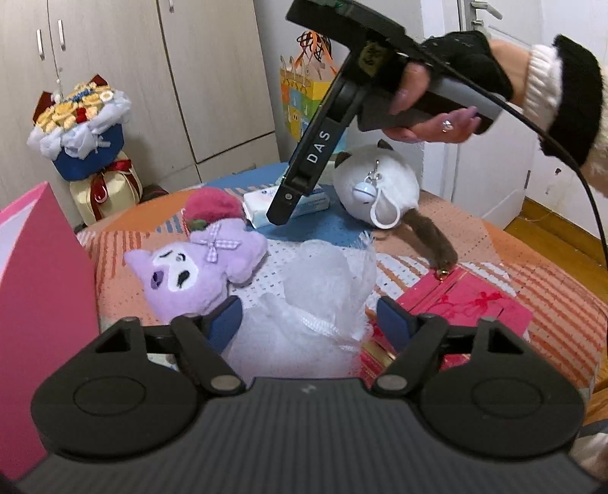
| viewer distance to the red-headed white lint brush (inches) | Not found |
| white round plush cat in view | Yes |
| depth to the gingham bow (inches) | 8 |
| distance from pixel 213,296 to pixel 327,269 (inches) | 3 |
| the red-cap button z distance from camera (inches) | Not in the image |
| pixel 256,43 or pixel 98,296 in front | pixel 98,296 |
